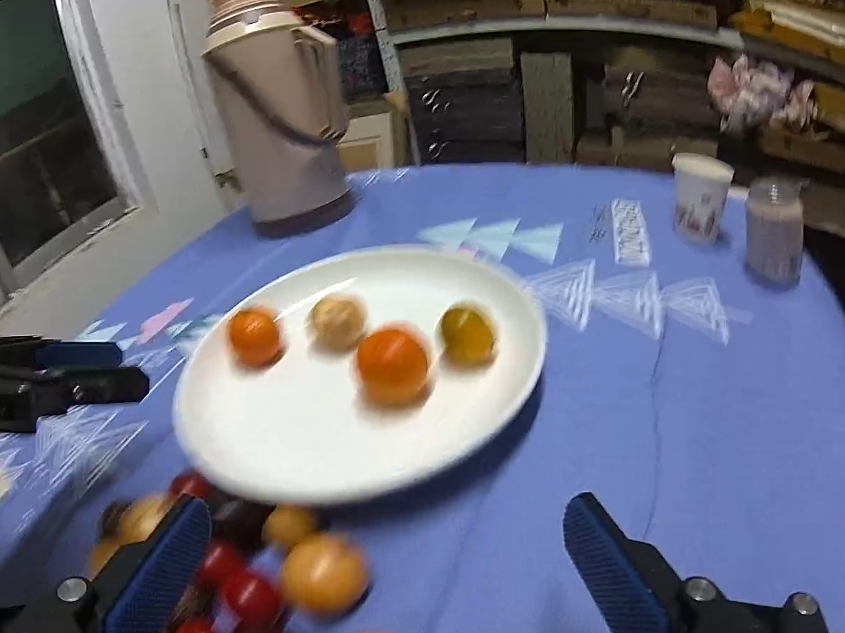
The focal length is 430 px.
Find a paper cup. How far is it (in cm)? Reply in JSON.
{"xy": [703, 179], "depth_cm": 31.5}
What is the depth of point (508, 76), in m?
1.07
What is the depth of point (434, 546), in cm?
20.2
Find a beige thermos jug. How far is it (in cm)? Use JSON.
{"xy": [272, 68], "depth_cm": 43.0}
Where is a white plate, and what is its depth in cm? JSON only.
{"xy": [292, 431], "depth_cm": 27.4}
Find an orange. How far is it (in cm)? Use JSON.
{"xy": [393, 361], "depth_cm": 24.9}
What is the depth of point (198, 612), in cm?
18.0
